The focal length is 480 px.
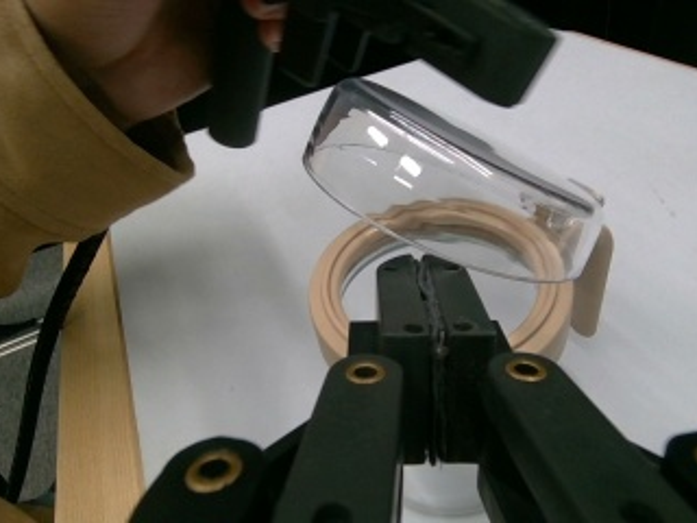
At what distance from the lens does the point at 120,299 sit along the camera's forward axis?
29.2 cm

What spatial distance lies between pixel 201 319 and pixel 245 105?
4.90 inches

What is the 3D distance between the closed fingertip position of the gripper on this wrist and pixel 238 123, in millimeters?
135

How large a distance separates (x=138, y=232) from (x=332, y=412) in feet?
1.045

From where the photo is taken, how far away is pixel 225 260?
306mm

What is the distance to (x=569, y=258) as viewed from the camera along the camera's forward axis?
0.131 metres

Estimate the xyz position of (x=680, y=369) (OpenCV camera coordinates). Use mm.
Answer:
(150, 49, 203)

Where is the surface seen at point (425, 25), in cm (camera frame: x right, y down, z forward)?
(2.2, -6.6, 13.1)

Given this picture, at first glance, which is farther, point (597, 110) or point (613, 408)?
point (597, 110)

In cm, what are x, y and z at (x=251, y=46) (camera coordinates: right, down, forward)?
(-3.8, -8.4, 18.7)

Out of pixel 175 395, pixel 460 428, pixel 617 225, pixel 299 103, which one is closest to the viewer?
pixel 460 428

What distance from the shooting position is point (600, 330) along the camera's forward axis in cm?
22.5

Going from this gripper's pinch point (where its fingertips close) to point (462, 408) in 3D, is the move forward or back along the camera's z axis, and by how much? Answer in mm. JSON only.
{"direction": "back", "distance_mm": 35}

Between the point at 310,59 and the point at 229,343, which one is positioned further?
the point at 229,343

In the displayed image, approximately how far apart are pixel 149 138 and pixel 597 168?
282 mm

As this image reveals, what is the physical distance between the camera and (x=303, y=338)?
251 millimetres

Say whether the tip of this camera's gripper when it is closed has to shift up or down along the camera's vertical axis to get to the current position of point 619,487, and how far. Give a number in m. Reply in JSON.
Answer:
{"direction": "down", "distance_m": 0.017}

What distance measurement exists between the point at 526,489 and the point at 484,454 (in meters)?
0.012

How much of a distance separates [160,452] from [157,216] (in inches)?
7.47

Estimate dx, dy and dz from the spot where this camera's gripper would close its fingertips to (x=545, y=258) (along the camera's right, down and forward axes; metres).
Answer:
(0.037, -0.007, 0.013)

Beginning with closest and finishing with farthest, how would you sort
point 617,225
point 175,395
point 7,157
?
point 7,157
point 175,395
point 617,225

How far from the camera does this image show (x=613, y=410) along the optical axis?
195mm

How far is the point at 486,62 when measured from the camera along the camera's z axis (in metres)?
0.131

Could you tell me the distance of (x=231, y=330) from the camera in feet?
0.860

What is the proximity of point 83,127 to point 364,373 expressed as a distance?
0.167 m

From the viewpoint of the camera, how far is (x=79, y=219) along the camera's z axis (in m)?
0.215
